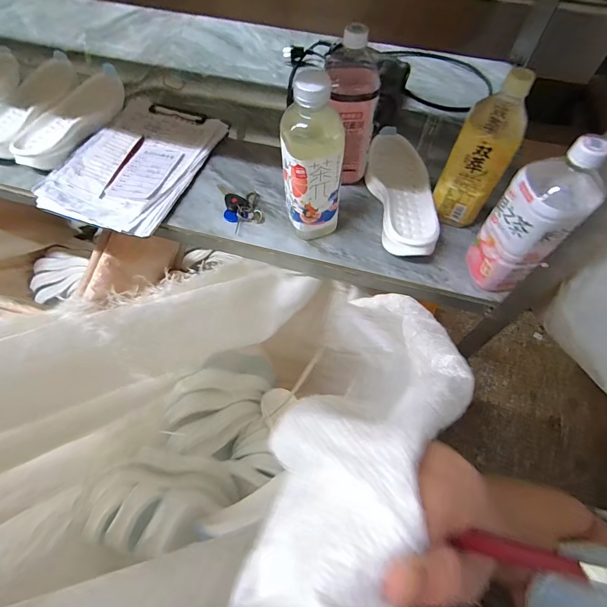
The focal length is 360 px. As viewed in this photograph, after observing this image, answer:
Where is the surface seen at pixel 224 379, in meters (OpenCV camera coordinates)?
(-0.156, 0.149, 0.705)

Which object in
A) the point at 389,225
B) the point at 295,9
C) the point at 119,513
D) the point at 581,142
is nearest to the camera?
the point at 581,142

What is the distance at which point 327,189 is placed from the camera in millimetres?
487

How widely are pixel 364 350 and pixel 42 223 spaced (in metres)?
1.34

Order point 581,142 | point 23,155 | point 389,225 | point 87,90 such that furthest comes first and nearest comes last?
point 87,90 > point 23,155 > point 389,225 > point 581,142

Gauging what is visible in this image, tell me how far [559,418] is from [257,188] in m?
1.51

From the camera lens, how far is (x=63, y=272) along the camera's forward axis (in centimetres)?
139.2

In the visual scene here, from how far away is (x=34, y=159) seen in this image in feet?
2.00

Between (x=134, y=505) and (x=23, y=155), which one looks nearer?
(x=134, y=505)

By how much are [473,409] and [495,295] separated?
1085 mm

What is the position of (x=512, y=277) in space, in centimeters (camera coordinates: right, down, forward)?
(28.6, -3.5, 49.3)

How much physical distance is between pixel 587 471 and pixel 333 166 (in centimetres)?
155.4

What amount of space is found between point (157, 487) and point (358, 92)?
1.968 ft

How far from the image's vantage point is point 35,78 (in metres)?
0.72

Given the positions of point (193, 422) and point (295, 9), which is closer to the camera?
point (193, 422)

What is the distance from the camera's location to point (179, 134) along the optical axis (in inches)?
26.90

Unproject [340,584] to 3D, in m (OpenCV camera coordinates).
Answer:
(0.012, 0.092, 0.117)

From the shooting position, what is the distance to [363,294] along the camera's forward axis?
0.60 metres

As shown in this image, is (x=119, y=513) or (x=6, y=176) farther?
(x=6, y=176)

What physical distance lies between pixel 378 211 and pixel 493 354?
45.91 inches

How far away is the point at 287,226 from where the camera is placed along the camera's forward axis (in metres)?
0.59

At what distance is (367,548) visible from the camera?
121mm

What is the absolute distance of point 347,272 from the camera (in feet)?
1.89
